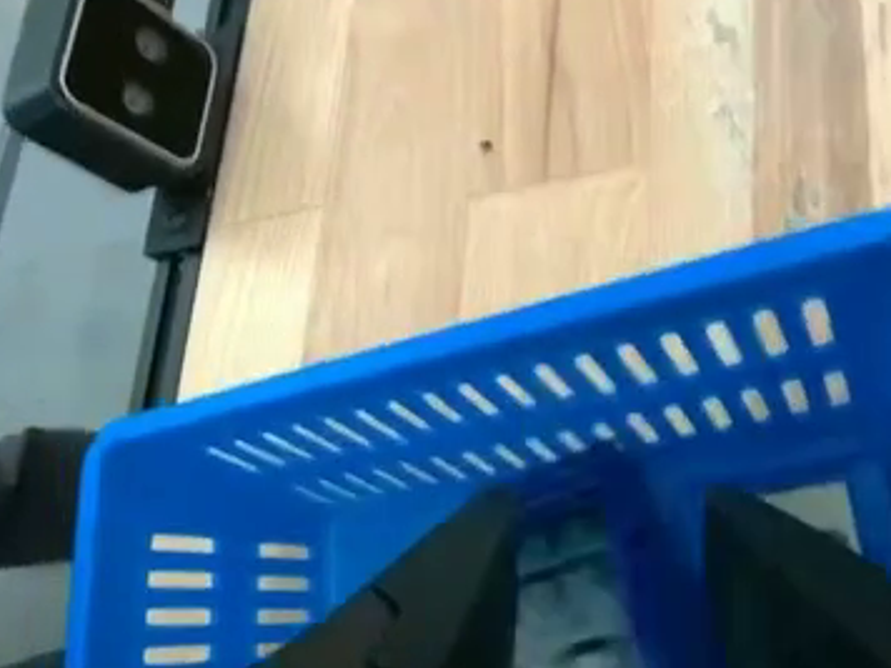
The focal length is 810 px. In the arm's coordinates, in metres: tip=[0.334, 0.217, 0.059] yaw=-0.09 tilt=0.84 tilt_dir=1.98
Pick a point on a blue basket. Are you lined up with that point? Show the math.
Blue basket: at (789, 364)
Going straight down, the gripper lands at: (720, 564)
Offset right in the image ≈ 0.022 m
Offset up in the image ≈ 0.026 m
Image right, in the arm's axes = (cos(yaw), sin(yaw)) = (cos(-0.09), sin(-0.09)) = (0.996, -0.090)
Image up, in the arm's axes = (-sin(yaw), cos(yaw)) = (0.090, 0.996)
Move = offset right * image right + offset up * image up = 0.022 * (0.996, -0.090) + 0.026 * (0.090, 0.996) = (0.024, 0.024) m
New position = tip + move = (0.334, 0.217) + (0.024, 0.024) = (0.358, 0.241) m
Distance to move = sqrt(0.024^2 + 0.024^2) = 0.034 m
Lined up (within 0.02 m)? 0.034 >= 0.02, so no
